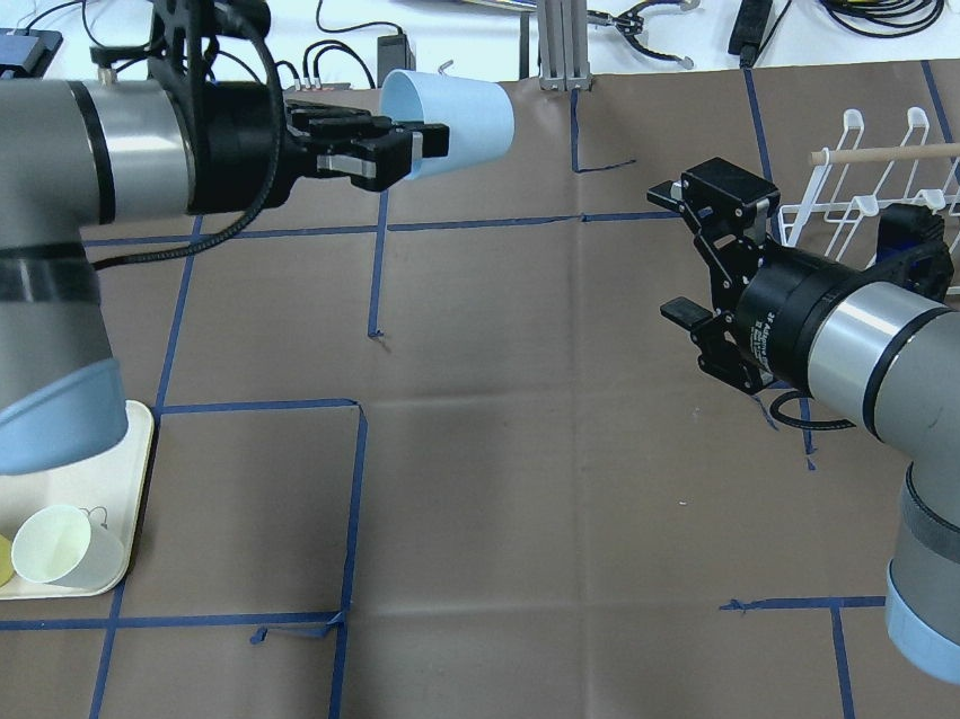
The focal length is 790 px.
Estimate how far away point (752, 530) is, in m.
0.809
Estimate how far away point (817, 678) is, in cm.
74.8
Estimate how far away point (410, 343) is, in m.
0.926
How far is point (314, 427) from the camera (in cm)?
88.8
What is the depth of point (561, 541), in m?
0.815
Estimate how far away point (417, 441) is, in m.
0.871
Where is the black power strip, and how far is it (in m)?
(749, 23), 1.195 m
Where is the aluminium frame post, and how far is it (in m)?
(562, 50), 1.006 m
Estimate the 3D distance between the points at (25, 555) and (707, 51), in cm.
109.9
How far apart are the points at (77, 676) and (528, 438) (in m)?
0.510
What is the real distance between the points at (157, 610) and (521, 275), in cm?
53.8
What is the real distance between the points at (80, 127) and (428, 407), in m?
0.519
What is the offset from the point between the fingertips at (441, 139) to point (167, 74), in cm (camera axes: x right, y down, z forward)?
-13.0, 1.0, -13.5
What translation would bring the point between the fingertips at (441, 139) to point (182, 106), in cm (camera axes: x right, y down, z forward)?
-11.8, 3.1, -14.3
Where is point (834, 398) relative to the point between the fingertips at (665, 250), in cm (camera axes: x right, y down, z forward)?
6.9, 10.8, -15.2
